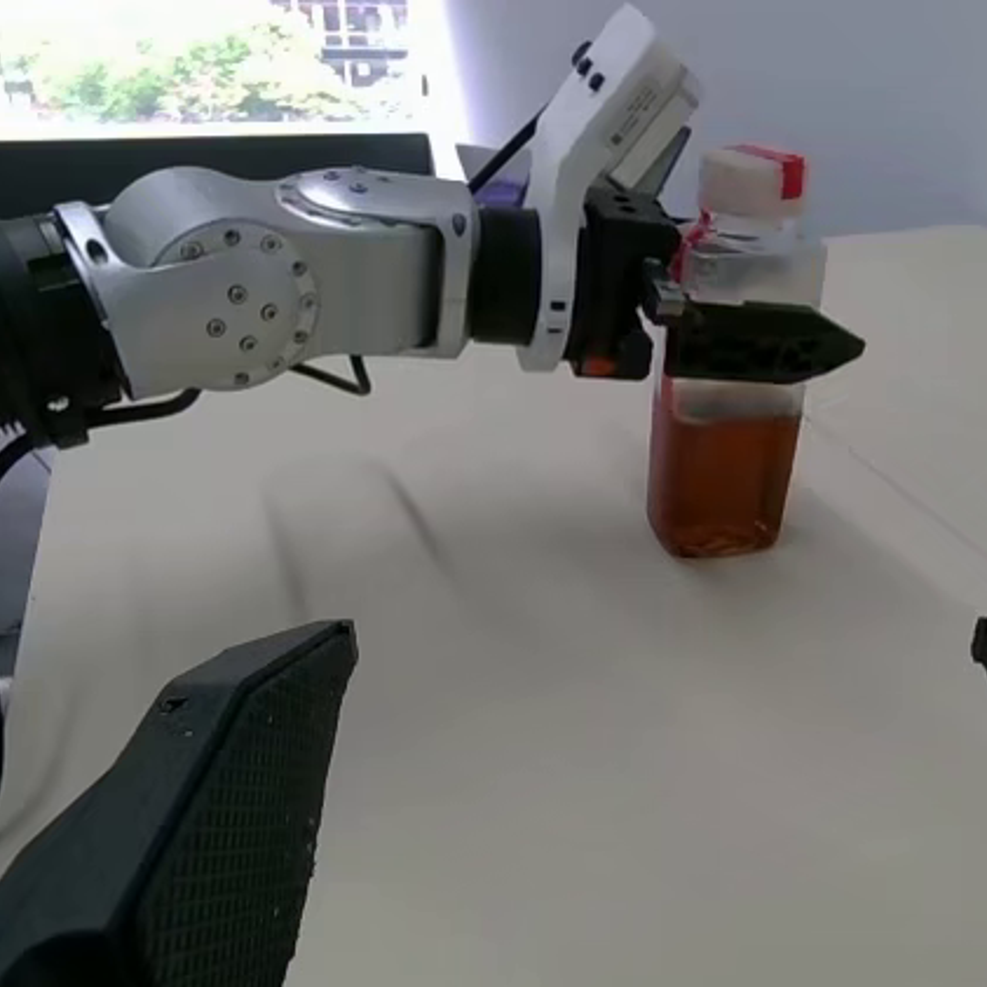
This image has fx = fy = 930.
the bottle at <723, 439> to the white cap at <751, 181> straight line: 10 centimeters
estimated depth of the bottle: 37 centimeters
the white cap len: 4 centimeters
